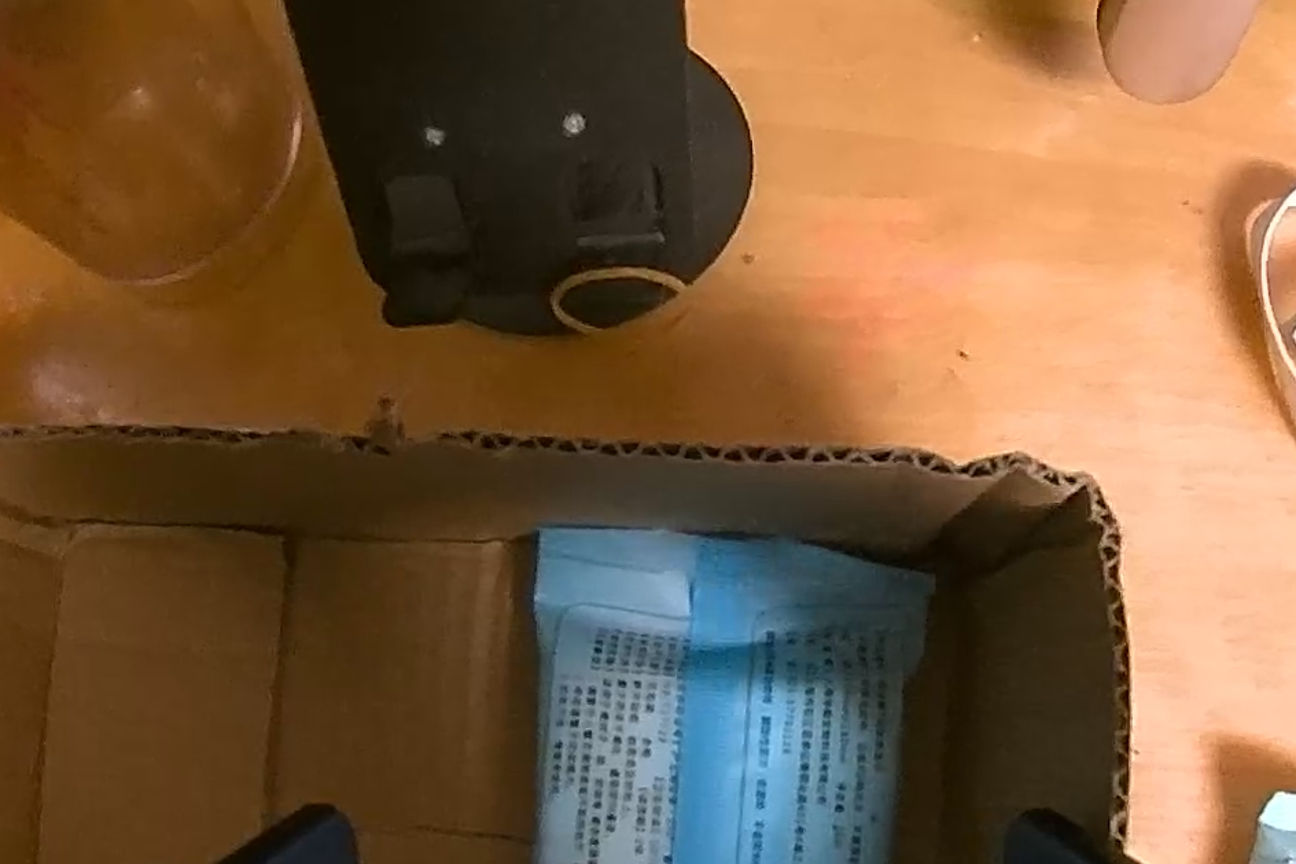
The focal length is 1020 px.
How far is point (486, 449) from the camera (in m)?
0.153
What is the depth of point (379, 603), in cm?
20.4
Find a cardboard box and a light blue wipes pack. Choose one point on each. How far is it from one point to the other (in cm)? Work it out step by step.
Cardboard box: pixel (114, 646), depth ~ 20.4 cm
Light blue wipes pack: pixel (725, 684), depth ~ 18.8 cm
Gap in the image plane ~ 13.9 cm
Depth gap = 20.4 - 18.8 = 1.6 cm
Total distance = sqrt(gap in the image plane**2 + depth gap**2) = sqrt(13.9**2 + 1.6**2) = 14.0 cm
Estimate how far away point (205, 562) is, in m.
0.205
